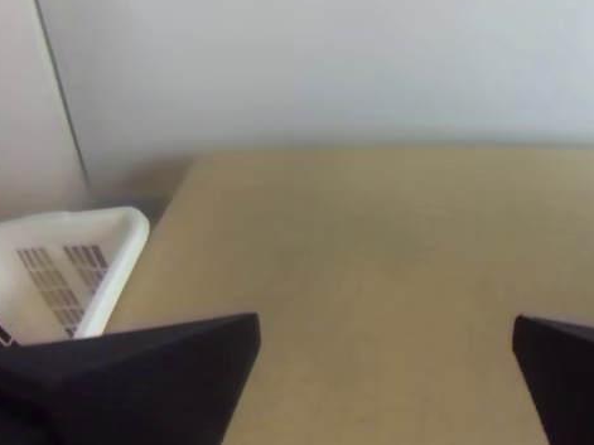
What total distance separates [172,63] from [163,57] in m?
0.019

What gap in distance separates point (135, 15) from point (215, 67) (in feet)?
0.545

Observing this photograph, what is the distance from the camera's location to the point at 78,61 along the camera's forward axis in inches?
27.12

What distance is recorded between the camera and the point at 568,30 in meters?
0.481

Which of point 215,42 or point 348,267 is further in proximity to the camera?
point 215,42

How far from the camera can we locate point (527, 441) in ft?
0.760

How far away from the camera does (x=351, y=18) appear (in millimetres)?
550

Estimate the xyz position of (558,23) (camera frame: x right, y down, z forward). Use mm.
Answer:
(350, -283, 478)

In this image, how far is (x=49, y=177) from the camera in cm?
90.3

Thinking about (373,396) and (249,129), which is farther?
(249,129)

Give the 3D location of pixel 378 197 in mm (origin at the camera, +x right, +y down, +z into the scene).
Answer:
(89, -27, 465)

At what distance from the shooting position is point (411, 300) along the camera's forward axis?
348mm

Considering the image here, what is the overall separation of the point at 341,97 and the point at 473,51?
20.7cm

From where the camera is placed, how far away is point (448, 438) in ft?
0.821

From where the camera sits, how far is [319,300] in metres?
0.367

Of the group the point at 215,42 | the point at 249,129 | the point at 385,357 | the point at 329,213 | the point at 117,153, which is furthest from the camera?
the point at 117,153

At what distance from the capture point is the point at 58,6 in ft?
2.056

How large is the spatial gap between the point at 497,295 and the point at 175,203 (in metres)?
0.377

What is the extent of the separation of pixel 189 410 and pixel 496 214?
40.3 centimetres

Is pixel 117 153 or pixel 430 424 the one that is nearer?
pixel 430 424

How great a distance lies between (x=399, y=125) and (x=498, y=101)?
15.7cm

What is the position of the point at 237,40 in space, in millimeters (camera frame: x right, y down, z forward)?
(-97, -267, 606)

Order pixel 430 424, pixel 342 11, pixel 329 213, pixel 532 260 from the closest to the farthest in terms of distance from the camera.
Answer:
pixel 430 424, pixel 532 260, pixel 329 213, pixel 342 11
